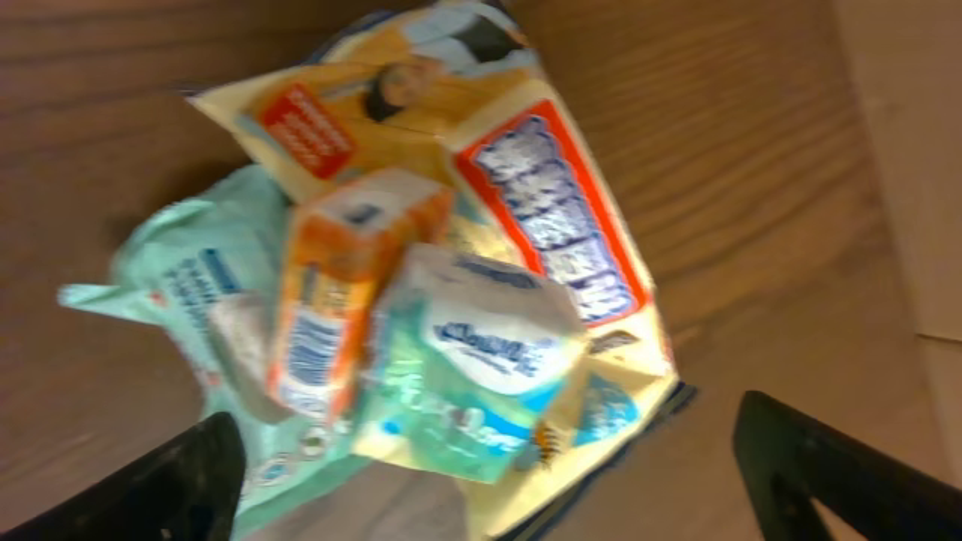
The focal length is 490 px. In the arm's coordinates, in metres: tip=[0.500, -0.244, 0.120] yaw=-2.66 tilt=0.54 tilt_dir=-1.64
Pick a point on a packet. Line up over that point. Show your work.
Packet: at (199, 257)
Where the gripper would land: (391, 354)
Gap right in the image ≈ -0.069 m
Gap up in the image ≈ 0.039 m
Image right, in the arm's axes = (cos(yaw), sin(yaw)) = (cos(-2.66), sin(-2.66)) = (-0.886, -0.463)
Image up, in the arm's axes = (-sin(yaw), cos(yaw)) = (0.463, -0.886)
Move = gap right * image right + gap up * image up = -0.069 * (-0.886, -0.463) + 0.039 * (0.463, -0.886) = (0.079, -0.003) m
New position = tip + move = (0.500, -0.244) + (0.079, -0.003) = (0.579, -0.247) m
Distance to move = sqrt(0.079^2 + (-0.003)^2) = 0.079 m
Lined up before the move (within 0.02 m)? 0.079 >= 0.02, so no
